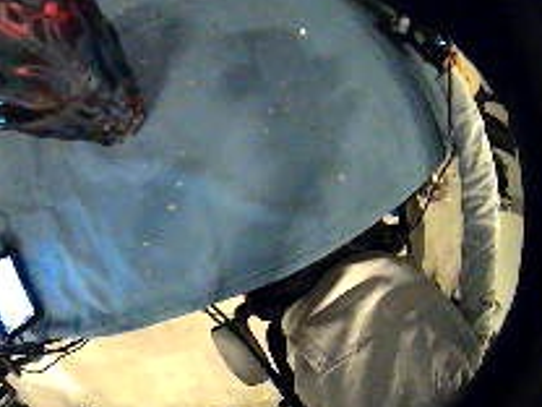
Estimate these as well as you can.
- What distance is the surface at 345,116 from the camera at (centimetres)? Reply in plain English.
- From the lens, the surface at 345,116 is about 27.9 centimetres away.
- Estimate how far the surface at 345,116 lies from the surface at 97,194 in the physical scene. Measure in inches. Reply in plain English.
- The vector from the surface at 97,194 to the surface at 345,116 has a length of 14.0 inches.
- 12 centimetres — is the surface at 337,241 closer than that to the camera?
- No.
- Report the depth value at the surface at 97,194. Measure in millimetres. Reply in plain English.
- The camera is separated from the surface at 97,194 by 199 millimetres.
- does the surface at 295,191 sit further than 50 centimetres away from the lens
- No.
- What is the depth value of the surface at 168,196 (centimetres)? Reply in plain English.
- From the lens, the surface at 168,196 is about 22.8 centimetres away.
